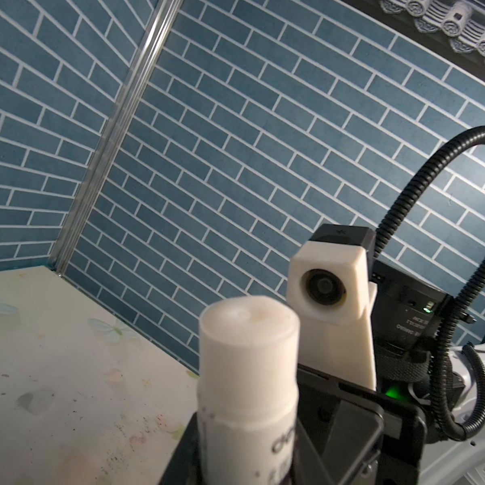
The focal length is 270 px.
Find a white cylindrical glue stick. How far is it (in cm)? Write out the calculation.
Location: (253, 448)
Edge pixels: (197, 389), (298, 391)
Size in the image = √((298 - 197)² + (391 - 389)²) = 101 px
True size ≈ 2.4 cm
Depth = focal length × true size / size in the image = 270 × 2.4 / 101 = 6.4 cm
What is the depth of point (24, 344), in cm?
46.7
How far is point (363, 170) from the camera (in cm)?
60.8
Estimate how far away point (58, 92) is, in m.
0.522
